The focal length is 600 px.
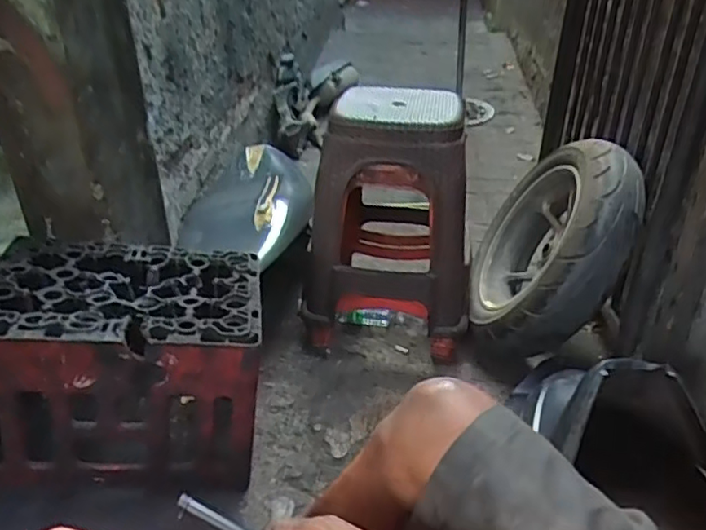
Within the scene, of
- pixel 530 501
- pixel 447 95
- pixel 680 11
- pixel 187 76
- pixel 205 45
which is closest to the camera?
pixel 530 501

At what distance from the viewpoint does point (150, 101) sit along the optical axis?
4.291ft

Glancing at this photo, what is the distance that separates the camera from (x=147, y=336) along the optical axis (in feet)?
2.69

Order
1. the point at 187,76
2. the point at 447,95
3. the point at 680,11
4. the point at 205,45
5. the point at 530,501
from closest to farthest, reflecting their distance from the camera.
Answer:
the point at 530,501, the point at 680,11, the point at 447,95, the point at 187,76, the point at 205,45

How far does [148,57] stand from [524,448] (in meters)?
1.18

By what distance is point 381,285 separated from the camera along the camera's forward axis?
1.29 m

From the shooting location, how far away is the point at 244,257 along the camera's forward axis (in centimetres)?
107.8

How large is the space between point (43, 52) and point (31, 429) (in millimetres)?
558

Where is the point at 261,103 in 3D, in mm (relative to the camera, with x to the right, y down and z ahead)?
(-380, -670, 2497)

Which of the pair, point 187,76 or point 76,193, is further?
point 187,76

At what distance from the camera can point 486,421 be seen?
450 millimetres

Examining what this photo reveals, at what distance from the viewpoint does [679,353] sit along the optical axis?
1.10m

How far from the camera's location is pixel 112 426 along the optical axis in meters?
0.86

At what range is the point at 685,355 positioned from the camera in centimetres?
109.9

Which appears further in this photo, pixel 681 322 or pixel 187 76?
pixel 187 76

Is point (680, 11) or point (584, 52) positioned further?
point (584, 52)

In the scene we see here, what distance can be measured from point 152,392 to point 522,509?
583mm

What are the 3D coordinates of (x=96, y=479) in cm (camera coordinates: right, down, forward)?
(-38.0, 31.7, 89.3)

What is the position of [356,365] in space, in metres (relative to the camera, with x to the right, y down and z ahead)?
(0.008, 0.225, 1.347)

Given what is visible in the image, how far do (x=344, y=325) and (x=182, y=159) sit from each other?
585mm

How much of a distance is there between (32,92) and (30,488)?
606 millimetres

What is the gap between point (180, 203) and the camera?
1481 millimetres

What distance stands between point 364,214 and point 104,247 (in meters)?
0.74
